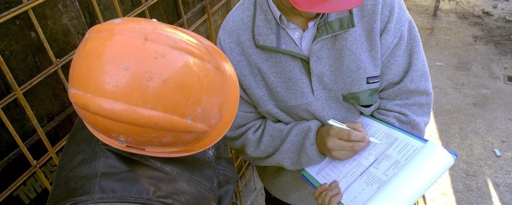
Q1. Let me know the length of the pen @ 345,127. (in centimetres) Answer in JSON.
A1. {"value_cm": 12.8}

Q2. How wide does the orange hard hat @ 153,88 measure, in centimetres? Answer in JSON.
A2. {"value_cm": 22.4}

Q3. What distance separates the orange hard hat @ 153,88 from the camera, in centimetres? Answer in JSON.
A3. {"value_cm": 79.9}

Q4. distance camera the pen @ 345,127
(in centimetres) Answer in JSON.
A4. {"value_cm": 105.3}

